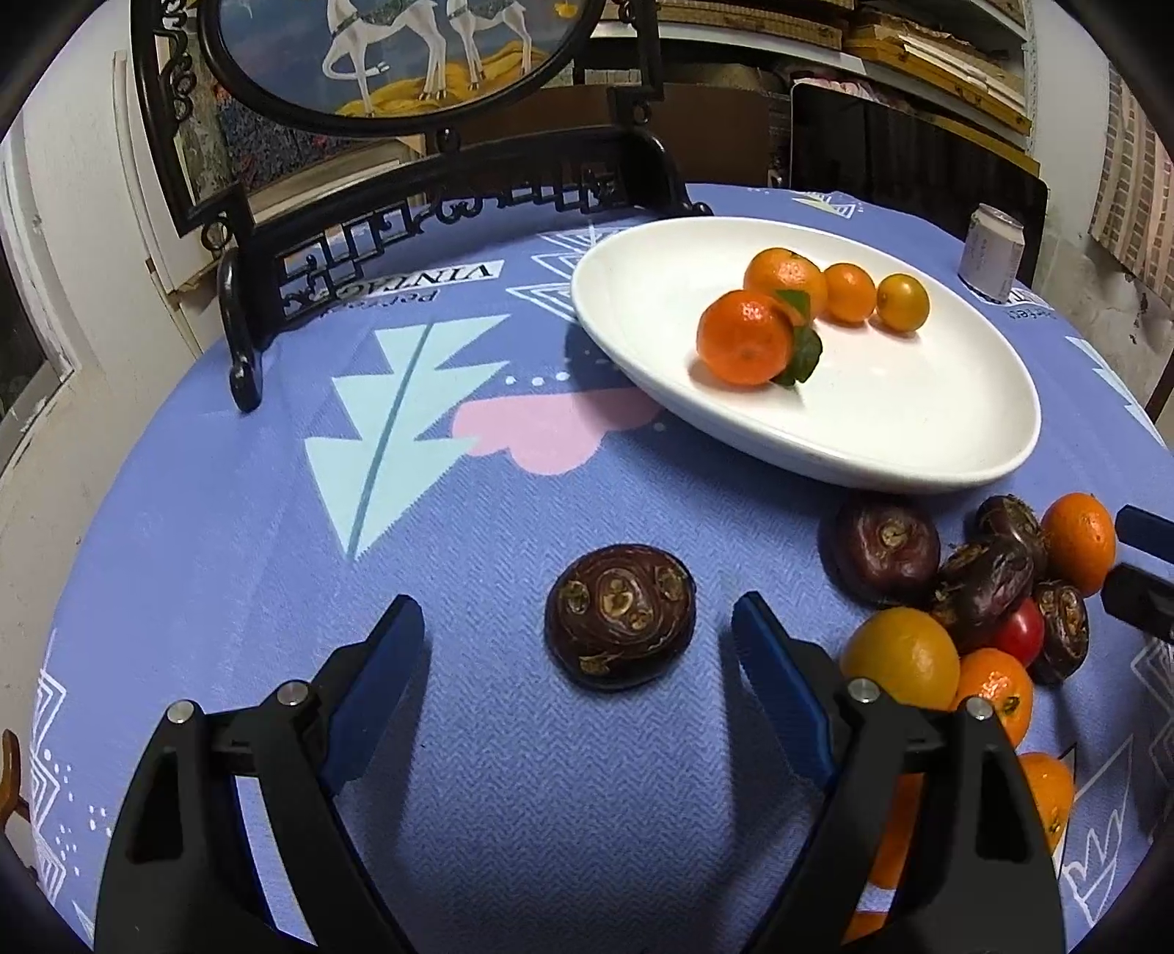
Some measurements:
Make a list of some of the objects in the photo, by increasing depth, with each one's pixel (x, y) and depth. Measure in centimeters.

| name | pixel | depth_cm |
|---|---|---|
| white oval plate | [950, 405] | 17.3 |
| black metal decorative stand | [276, 274] | 24.5 |

